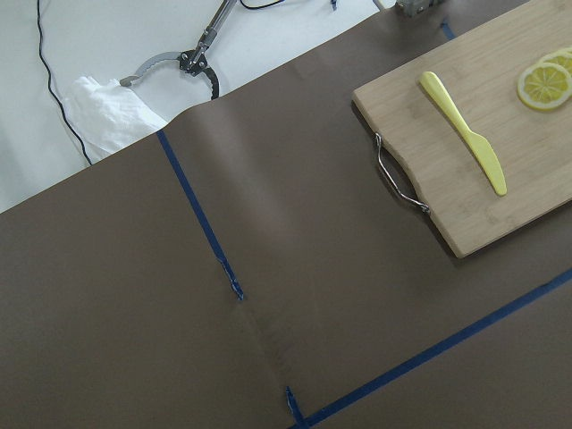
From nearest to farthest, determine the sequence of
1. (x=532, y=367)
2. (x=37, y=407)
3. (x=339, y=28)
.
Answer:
(x=532, y=367) → (x=37, y=407) → (x=339, y=28)

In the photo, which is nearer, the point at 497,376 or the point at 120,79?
the point at 497,376

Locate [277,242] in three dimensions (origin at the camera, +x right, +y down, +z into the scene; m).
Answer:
(-0.011, 0.030, 0.493)

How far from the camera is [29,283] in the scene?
20.21 inches

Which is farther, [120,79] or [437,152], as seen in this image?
[120,79]

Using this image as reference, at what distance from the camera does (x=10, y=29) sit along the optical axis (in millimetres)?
751

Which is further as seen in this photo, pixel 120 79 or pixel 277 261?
pixel 120 79

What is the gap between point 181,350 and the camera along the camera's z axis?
471mm

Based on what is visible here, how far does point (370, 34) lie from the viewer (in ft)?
1.836

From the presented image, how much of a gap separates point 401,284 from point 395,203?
0.096m

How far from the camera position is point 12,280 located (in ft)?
1.698

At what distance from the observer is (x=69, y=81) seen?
0.707m

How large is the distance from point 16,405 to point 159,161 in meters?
0.330

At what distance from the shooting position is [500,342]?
437 mm

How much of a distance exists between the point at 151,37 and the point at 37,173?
294mm

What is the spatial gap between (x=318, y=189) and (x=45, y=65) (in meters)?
0.556

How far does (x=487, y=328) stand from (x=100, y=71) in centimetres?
69.7

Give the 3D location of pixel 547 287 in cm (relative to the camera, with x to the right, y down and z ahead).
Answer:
(28.1, 7.6, 44.7)

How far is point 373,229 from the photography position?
486mm

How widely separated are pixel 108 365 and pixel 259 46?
524 millimetres

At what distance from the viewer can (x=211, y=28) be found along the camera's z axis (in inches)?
27.17

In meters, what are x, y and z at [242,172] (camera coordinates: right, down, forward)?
(-0.055, -0.055, 0.523)

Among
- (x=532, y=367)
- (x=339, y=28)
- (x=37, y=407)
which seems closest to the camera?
(x=532, y=367)
